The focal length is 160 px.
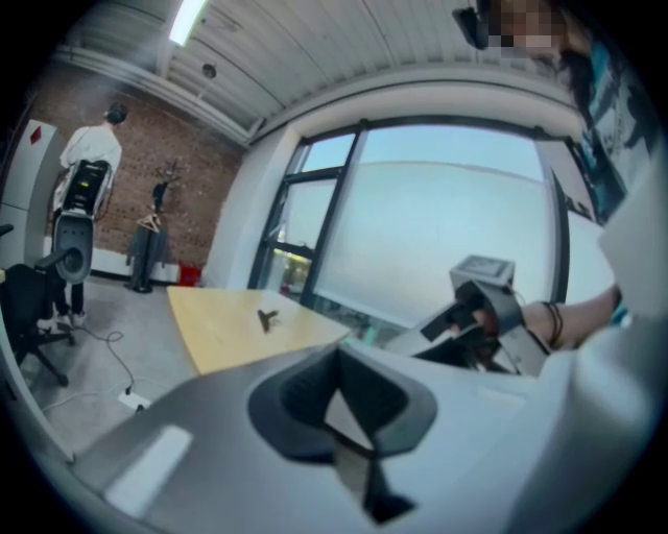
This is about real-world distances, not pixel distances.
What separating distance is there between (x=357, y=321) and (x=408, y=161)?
147.6cm

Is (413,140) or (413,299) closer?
(413,299)

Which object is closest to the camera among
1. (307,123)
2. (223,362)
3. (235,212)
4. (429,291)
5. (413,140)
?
(223,362)

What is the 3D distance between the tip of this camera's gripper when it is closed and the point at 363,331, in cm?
125.9

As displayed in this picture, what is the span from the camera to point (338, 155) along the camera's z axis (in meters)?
1.610

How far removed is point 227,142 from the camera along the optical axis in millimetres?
1974

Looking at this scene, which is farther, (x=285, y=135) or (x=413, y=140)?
(x=285, y=135)

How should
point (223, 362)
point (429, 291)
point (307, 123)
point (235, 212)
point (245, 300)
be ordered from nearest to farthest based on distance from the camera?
point (223, 362)
point (245, 300)
point (429, 291)
point (307, 123)
point (235, 212)

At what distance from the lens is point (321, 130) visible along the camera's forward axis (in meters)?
1.695

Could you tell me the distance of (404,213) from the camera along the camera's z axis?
3.699 ft

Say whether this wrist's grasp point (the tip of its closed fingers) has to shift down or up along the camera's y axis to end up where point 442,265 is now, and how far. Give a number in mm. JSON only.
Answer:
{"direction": "up", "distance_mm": 62}

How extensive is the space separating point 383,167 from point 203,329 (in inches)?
65.16

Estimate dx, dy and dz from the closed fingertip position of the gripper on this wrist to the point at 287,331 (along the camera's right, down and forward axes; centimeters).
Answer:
(-19.1, 19.4, 45.5)

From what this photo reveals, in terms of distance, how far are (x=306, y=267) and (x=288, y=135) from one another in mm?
1837

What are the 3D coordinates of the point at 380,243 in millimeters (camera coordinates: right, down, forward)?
(351, -182, 1196)

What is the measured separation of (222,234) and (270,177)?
1.130 metres

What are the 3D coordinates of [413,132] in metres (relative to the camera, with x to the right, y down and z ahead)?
(0.763, -1.307, 1.163)

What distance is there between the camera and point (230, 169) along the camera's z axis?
2.208 meters

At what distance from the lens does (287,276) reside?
1849mm

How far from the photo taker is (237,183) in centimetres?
219.2

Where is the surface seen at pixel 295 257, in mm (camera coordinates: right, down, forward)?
(-451, -111, 1763)

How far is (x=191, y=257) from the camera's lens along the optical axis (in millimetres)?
2084

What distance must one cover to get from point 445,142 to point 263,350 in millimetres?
1883

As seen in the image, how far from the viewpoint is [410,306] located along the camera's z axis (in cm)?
101.5

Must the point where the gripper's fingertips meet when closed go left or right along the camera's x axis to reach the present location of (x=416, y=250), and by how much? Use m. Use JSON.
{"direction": "right", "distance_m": 0.572}

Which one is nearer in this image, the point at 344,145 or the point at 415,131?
the point at 415,131

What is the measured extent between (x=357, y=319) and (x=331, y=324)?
602 millimetres
